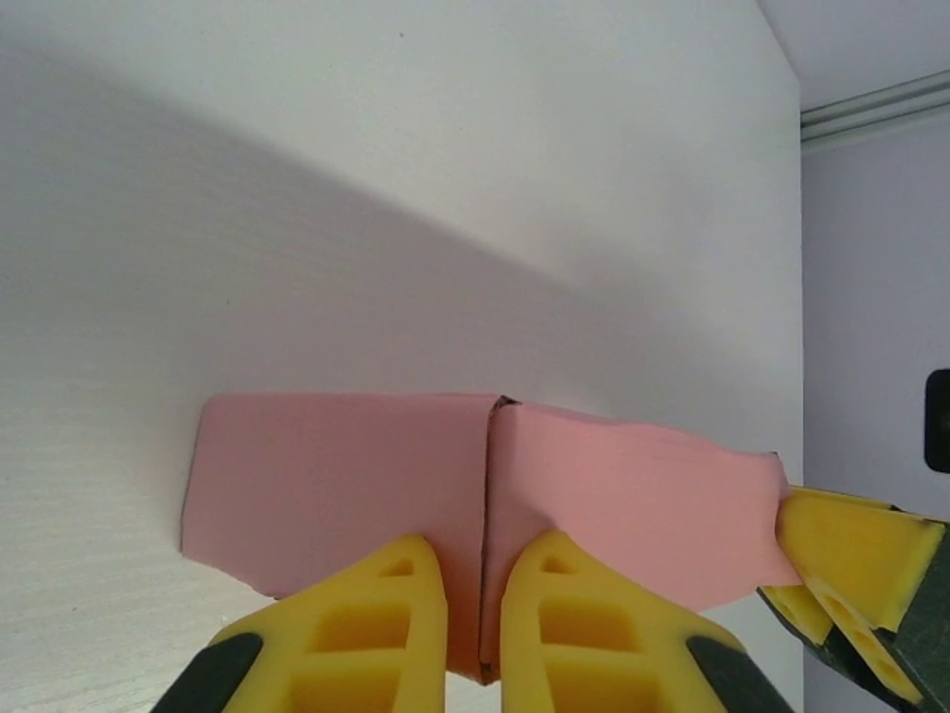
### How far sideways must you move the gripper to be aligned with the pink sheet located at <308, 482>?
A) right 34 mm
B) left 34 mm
B

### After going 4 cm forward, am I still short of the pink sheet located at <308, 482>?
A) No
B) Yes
A

